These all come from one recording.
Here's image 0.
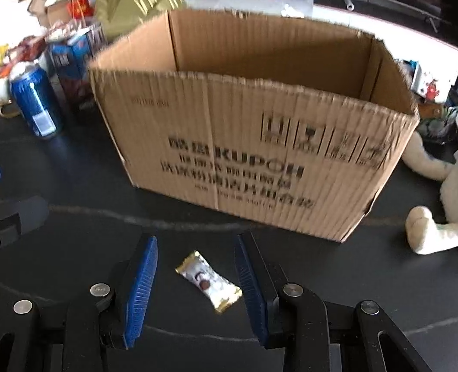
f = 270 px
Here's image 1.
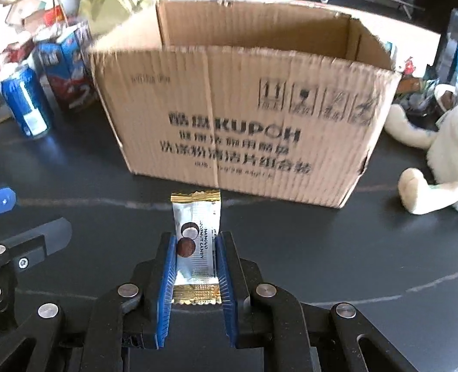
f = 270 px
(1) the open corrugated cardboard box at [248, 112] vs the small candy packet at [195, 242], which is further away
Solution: It would be the open corrugated cardboard box.
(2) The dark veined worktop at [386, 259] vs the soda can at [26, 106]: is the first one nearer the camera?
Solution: yes
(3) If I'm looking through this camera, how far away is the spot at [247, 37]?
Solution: The camera is 26.9cm from the spot at [247, 37].
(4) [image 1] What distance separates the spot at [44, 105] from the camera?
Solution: Close to 31.9cm.
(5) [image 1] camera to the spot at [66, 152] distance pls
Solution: 31.1cm or so.
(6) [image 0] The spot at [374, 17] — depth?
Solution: Estimated at 90.1cm.
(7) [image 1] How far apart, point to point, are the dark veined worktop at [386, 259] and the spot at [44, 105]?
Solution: Best guess: 47.9cm.
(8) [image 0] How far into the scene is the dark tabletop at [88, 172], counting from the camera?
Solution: Depth: 29.8cm.
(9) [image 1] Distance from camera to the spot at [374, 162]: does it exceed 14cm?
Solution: yes
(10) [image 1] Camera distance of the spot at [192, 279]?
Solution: Roughly 11.9cm.
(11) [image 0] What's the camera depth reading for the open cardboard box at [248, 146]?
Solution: Somewhere near 17.7cm.
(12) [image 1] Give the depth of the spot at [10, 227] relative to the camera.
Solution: Maybe 23.2cm.
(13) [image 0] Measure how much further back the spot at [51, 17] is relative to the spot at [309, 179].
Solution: Depth difference is 128.7cm.
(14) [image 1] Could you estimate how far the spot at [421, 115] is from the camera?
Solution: Around 33.6cm.
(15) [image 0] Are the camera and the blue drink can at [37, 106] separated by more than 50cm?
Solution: no
